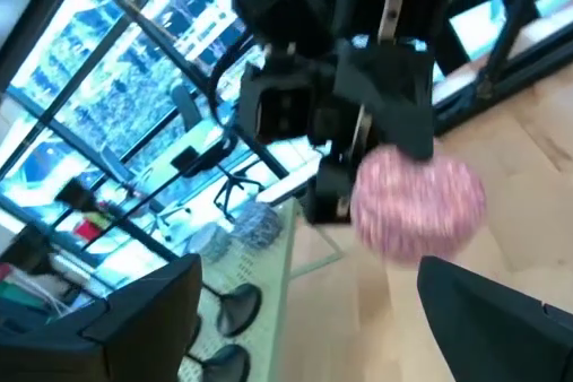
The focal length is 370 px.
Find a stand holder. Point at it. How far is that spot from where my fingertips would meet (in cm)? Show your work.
Where the fingertips would meet: at (308, 271), depth: about 11.0 cm
Stand holder: at (240, 303), depth: about 42.5 cm
Ahead = object depth - fingertip depth = 42.5 - 11.0 = 31.5 cm
Right of the fingertips: about -5.0 cm
Down from the fingertips: about 9.2 cm
Distance = sqrt(ahead^2 + right^2 + down^2) = sqrt(31.5^2 + (-5.0)^2 + 9.2^2) = 33.2 cm
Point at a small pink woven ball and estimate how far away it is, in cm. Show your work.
Location: (418, 201)
Edges: (409, 264), (424, 163)
Apparent span = sqrt((424 - 409)^2 + (264 - 163)^2) = 102 px
Physical span: about 4.9 cm
Distance = focal length * physical span / apparent span = 370 * 4.9 / 102 = 17.8 cm
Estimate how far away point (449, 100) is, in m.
0.650
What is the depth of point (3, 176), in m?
3.875
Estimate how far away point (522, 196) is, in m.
0.447
